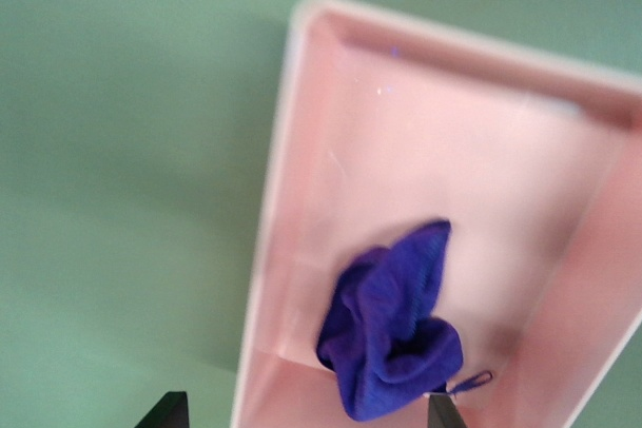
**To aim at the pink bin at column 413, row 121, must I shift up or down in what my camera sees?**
up

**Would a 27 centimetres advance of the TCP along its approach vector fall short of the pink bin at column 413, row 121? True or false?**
false

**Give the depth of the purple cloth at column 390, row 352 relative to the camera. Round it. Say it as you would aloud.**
thirty-three centimetres

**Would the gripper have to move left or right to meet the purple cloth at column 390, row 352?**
right

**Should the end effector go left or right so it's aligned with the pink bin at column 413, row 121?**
right

